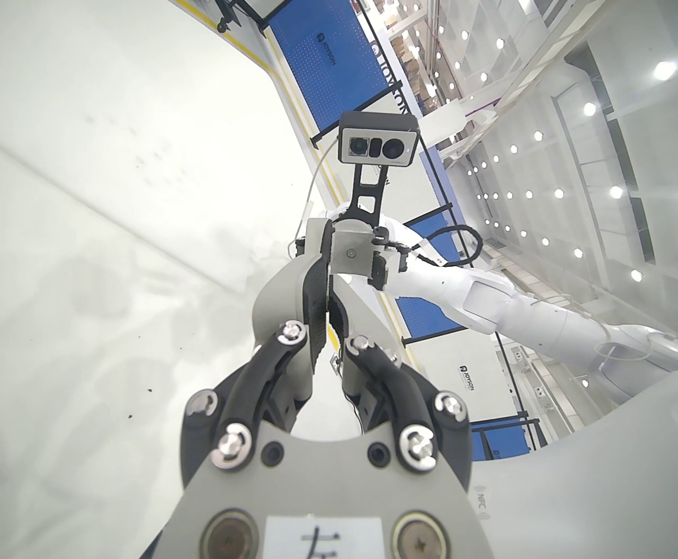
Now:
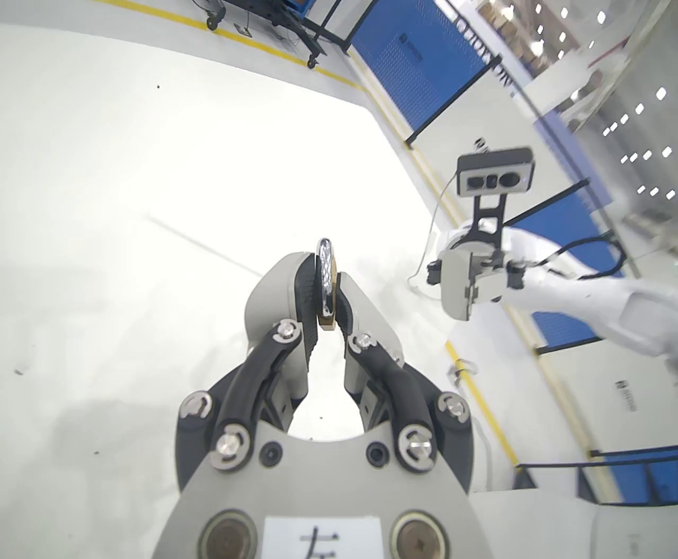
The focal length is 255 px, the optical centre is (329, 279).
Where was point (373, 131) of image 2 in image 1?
[271, 97]
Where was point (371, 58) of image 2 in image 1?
[287, 46]
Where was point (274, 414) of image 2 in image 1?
on the gripper
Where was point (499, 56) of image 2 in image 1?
[400, 81]
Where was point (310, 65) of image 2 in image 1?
[220, 29]
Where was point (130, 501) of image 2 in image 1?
out of view
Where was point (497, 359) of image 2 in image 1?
hidden
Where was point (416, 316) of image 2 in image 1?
hidden
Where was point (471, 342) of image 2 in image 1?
hidden
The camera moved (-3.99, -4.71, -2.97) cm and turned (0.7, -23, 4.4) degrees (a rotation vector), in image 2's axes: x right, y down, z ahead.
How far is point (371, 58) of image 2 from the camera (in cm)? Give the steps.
Same point in image 1: (287, 46)
Lens distortion: too large to triangulate
Estimated depth ≈ 289.8 cm
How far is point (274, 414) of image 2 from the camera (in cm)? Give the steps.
Same point in image 1: it moves with the camera, so can't triangulate
Estimated depth ≈ 7.9 cm
